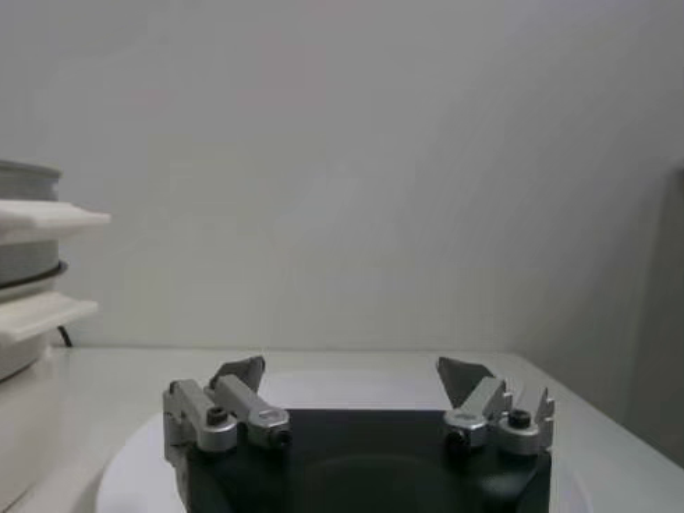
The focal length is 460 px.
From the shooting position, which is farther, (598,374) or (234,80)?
(598,374)

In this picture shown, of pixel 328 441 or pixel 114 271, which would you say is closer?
pixel 328 441

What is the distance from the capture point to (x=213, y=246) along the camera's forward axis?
24.19 inches

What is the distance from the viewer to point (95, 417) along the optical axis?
1.381 ft

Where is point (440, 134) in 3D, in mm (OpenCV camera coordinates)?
(133, -165, 622)

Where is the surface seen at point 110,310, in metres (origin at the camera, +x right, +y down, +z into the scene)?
(-0.317, 0.073, 0.613)

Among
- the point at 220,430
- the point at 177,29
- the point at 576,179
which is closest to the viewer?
the point at 220,430

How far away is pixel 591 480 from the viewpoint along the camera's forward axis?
0.352 m

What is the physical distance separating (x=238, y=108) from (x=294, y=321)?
296 mm

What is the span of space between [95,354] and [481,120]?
603mm

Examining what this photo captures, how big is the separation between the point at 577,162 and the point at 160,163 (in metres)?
0.571

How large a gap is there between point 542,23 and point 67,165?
0.660 m

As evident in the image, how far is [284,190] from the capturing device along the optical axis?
613 mm

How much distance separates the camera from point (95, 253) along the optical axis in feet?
1.978

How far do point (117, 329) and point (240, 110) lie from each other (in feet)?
1.117

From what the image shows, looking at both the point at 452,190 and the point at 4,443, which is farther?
the point at 452,190

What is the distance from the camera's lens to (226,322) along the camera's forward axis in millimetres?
627

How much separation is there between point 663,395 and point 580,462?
17.13 inches

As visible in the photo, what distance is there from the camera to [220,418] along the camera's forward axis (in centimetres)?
14.5

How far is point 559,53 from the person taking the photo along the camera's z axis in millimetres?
622

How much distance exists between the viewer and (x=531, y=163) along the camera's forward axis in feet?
2.091

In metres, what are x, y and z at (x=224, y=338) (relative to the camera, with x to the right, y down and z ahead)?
(-0.163, 0.113, 0.630)

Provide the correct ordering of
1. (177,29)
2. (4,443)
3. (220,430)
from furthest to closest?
(177,29), (4,443), (220,430)
